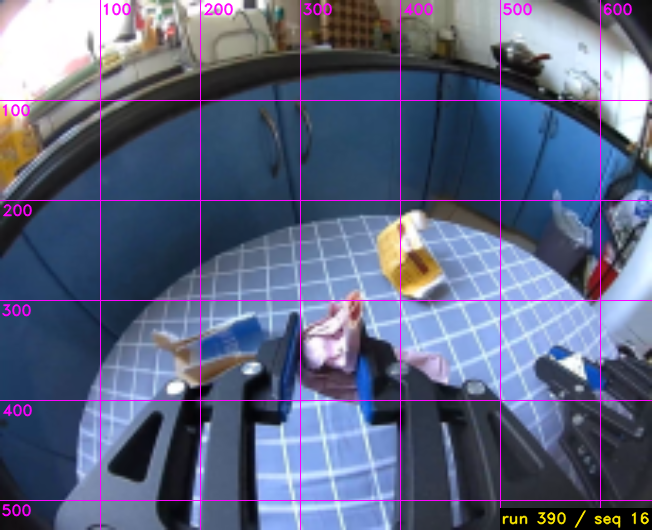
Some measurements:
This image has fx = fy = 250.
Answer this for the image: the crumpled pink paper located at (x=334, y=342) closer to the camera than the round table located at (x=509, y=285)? Yes.
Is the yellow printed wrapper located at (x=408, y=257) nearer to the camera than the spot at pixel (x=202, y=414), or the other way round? The spot at pixel (x=202, y=414).
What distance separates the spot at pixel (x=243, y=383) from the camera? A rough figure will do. 69 mm.
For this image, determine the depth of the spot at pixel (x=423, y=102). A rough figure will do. 644 mm.
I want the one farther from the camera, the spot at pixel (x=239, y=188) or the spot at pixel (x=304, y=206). The spot at pixel (x=304, y=206).
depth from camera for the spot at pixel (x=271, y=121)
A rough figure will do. 304 mm.
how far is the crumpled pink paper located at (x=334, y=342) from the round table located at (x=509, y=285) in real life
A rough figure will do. 213 mm.
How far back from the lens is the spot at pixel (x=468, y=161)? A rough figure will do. 1097 mm.
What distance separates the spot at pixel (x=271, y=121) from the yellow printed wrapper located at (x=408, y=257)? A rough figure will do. 259 mm.
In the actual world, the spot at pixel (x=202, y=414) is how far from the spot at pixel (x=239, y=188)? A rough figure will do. 325 mm.
